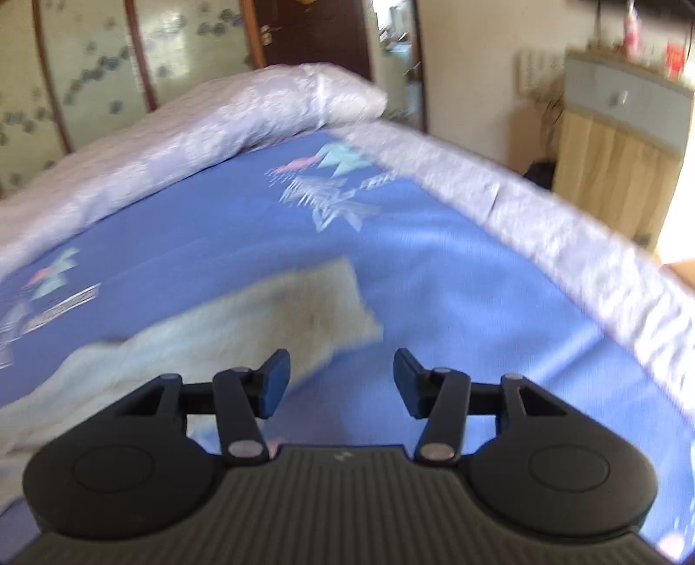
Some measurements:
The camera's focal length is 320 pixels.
1. Please identify which of the point at 222,368 and the point at 406,250 is nearest the camera.
[1] the point at 222,368
[2] the point at 406,250
1
2. Can you see whether the point at 608,355 or the point at 478,164 is farther from the camera?
[1] the point at 478,164
[2] the point at 608,355
1
3. Does the point at 111,307 sit beyond the 20 centimetres mark from the camera?
[1] Yes
[2] No
1
4. hey which is further back, the point at 145,294 or the point at 290,180
[1] the point at 145,294
[2] the point at 290,180
2
5. how far away is the point at 608,355 from the point at 406,250
[1] 19.7 centimetres
[2] 13.6 centimetres
1
